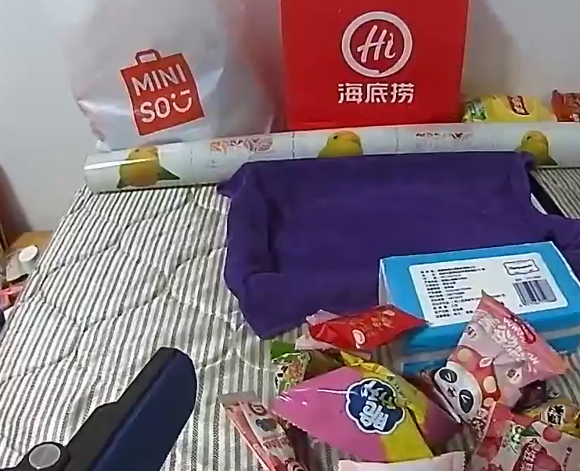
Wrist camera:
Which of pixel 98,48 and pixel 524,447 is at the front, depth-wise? The nearer one is pixel 524,447.
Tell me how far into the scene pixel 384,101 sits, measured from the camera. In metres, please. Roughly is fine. 0.58 meters, roughly.
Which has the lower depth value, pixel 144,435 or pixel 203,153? That's pixel 144,435.
